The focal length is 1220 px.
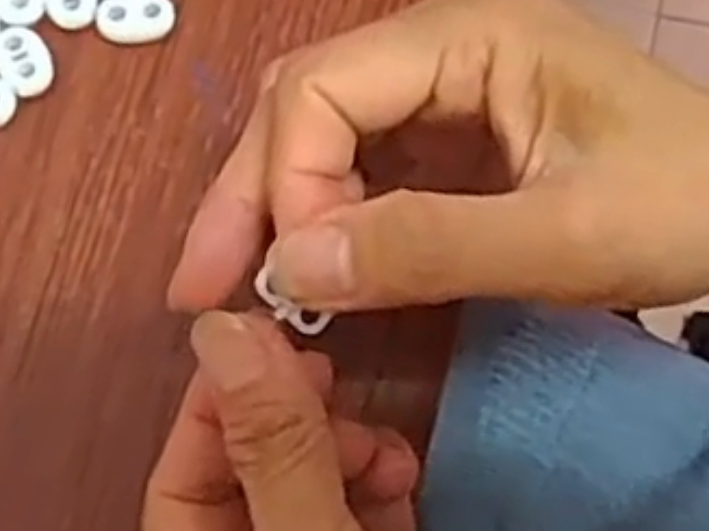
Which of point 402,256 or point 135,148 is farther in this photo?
point 135,148

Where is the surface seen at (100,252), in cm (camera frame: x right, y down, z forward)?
(-7.0, -0.4, 33.5)

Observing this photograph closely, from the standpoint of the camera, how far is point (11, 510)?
1.004ft

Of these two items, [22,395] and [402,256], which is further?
[22,395]

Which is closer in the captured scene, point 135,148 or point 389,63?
point 389,63

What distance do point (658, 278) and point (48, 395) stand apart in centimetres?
16.2

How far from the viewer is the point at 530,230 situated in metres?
0.24

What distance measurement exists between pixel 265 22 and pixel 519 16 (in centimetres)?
13.8

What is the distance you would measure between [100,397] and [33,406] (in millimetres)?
18

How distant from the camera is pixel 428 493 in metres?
0.43

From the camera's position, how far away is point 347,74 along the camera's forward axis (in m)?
0.25

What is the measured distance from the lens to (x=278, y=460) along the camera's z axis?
0.774ft

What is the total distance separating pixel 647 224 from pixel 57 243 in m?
0.17

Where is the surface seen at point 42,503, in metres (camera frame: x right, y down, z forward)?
(-0.079, 0.061, 0.307)

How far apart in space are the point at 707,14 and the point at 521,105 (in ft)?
2.59

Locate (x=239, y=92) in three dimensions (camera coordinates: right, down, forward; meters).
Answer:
(-0.034, -0.051, 0.356)

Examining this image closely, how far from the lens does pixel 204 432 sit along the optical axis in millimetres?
257

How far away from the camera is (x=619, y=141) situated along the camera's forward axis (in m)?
0.24

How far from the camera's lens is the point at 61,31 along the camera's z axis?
1.174 ft

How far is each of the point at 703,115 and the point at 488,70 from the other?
47 millimetres

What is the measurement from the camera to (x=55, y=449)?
312 millimetres
